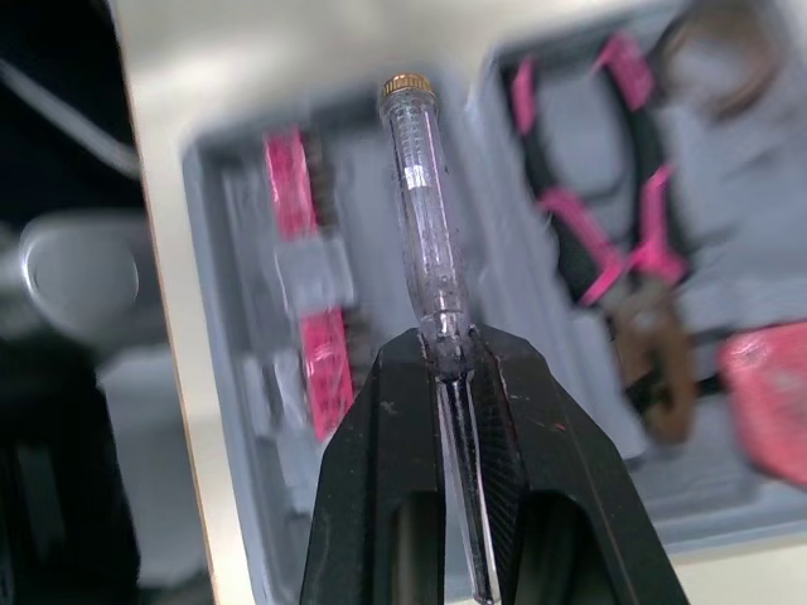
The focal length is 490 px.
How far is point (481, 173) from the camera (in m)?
0.190
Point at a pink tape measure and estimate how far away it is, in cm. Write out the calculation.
Pixel: (769, 402)
Edge pixels: (762, 328), (762, 468)
Size in pixels = 468 − 328 = 140 px
Actual size ≈ 4.8 cm
Depth = focal length × actual size ÷ size in pixels = 490 × 4.8 ÷ 140 = 16.8 cm
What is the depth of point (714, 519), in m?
0.169
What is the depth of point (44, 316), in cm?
29.0
